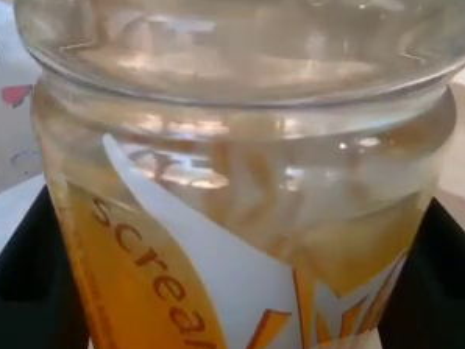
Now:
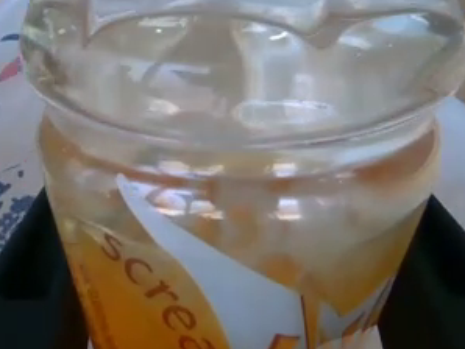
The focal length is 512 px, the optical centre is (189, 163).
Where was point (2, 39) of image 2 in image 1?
out of view
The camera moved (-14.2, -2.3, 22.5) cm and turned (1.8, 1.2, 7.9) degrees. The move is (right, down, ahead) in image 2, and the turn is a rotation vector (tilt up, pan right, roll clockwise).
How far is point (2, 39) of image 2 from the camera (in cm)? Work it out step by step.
Match in image 1: out of view, so can't triangulate
Estimated depth ≈ 16.7 cm
